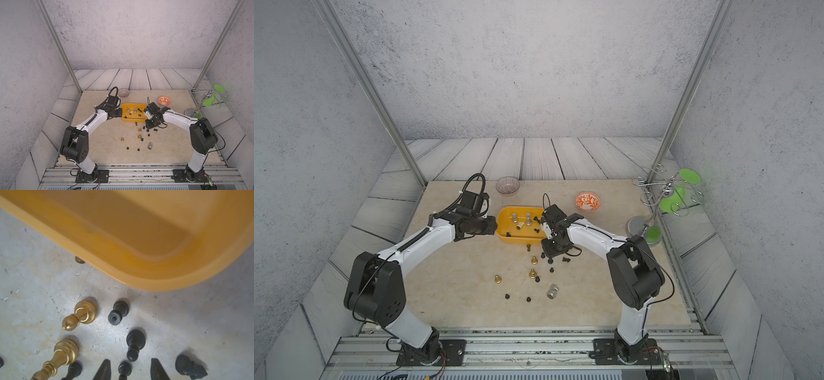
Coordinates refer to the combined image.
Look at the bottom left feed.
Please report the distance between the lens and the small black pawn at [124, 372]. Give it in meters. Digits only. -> 0.144
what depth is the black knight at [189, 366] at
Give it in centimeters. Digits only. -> 12.7
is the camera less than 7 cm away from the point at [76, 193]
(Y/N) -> N
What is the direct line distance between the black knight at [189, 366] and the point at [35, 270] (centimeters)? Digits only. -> 19.5
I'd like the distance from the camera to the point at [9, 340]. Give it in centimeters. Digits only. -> 18.4
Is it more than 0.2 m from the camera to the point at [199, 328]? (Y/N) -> N
